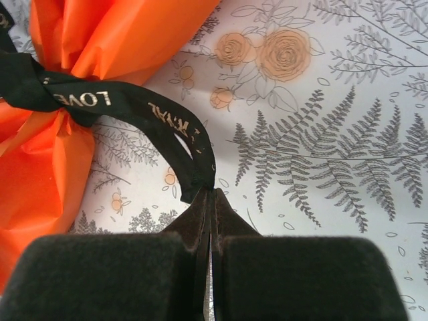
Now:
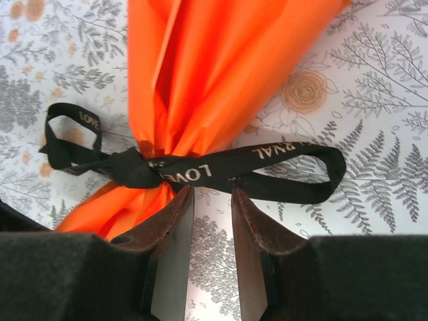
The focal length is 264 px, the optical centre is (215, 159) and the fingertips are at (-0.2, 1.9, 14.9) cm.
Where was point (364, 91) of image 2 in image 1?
[355, 51]
